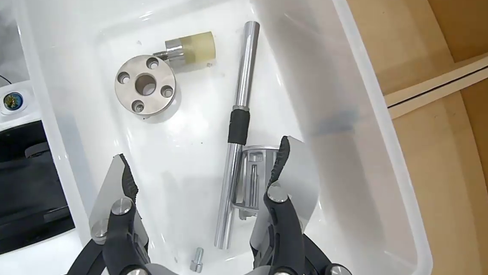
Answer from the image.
From where this photo was taken, how far away is the cream-capped cylinder (inches)?
7.6 inches
What distance is the long metal rod from the camera at (inches)?
8.2 inches
The round flange — how wide is it in reality (inches)?
2.2 inches
How far from the round flange at column 145, row 85 is the cream-capped cylinder at column 191, row 47 (inches)?
2.2 inches
